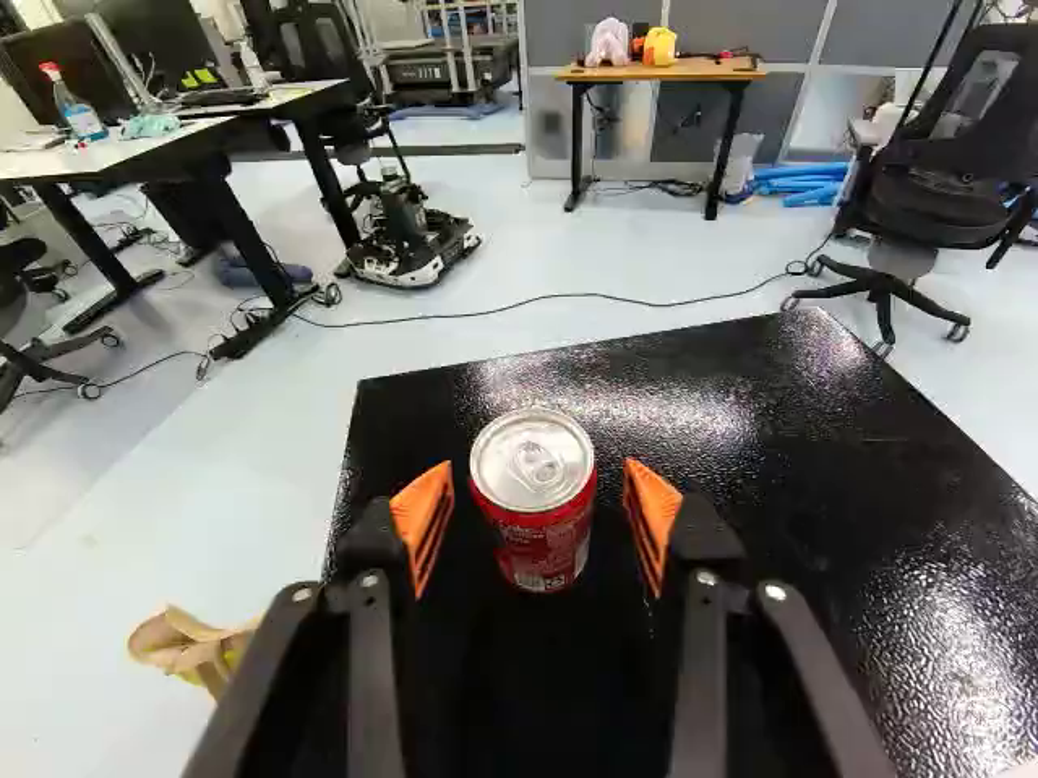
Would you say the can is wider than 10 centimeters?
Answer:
No
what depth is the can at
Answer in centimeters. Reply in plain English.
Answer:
Its depth is about 17.4 centimeters.
